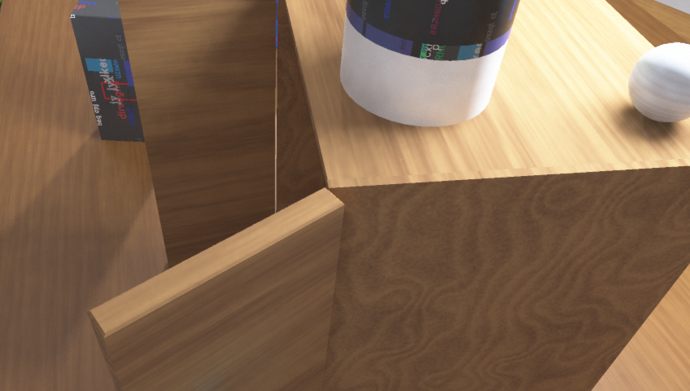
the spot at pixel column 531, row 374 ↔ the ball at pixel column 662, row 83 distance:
9.5in
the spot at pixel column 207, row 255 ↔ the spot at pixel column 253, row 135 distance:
12.0in
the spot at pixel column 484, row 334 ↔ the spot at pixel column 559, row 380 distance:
4.7in
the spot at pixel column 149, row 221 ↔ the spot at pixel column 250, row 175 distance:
6.6in
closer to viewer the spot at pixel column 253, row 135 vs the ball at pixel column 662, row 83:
the ball at pixel column 662, row 83
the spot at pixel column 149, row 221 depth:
25.9in
